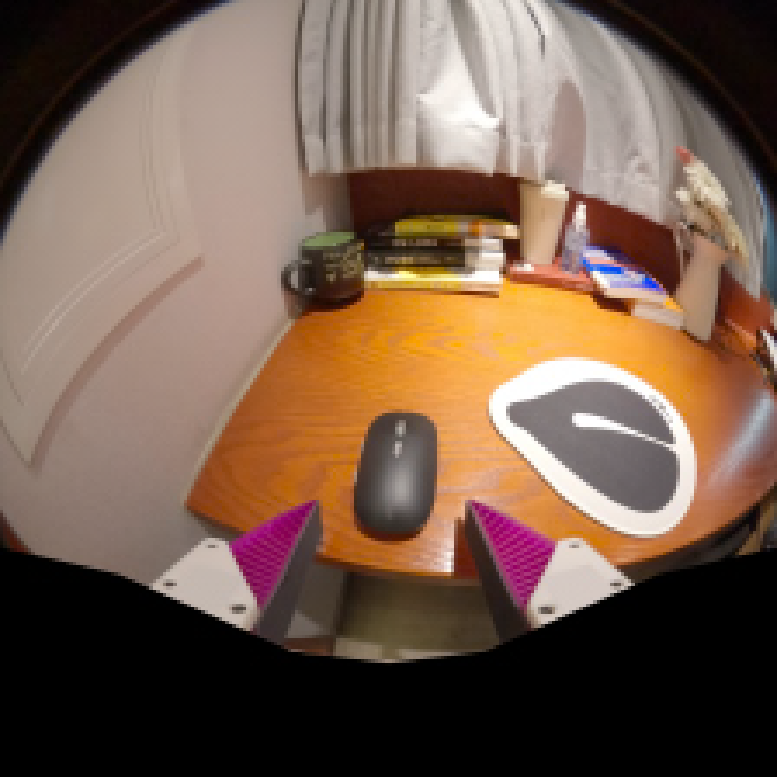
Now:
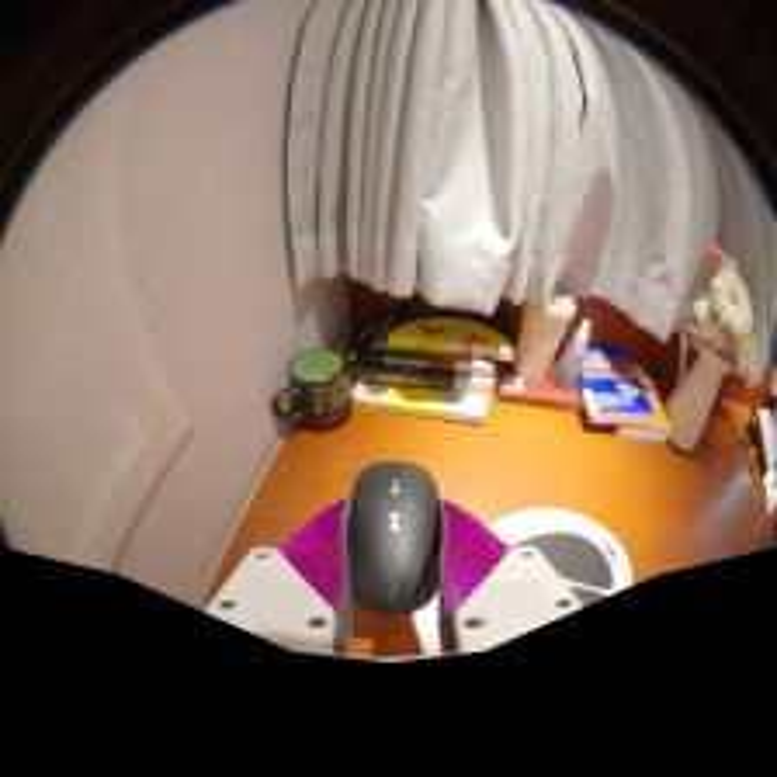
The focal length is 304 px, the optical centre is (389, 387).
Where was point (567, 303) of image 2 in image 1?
[560, 188]
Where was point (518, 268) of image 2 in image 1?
[508, 145]
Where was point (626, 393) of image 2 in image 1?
[633, 276]
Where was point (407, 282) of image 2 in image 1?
[411, 152]
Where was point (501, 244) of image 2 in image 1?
[489, 121]
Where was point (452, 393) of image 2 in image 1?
[464, 268]
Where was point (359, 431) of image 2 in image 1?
[373, 305]
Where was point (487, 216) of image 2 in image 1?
[474, 103]
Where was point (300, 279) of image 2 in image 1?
[310, 167]
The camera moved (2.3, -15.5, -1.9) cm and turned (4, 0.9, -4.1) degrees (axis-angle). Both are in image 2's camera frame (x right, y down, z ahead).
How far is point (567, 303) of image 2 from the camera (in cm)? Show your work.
Same point in image 1: (560, 188)
Lens distortion: too large to triangulate
Estimated depth ≈ 40.1 cm
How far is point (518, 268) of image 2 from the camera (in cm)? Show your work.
Same point in image 1: (508, 145)
Lens distortion: too large to triangulate
Estimated depth ≈ 33.3 cm
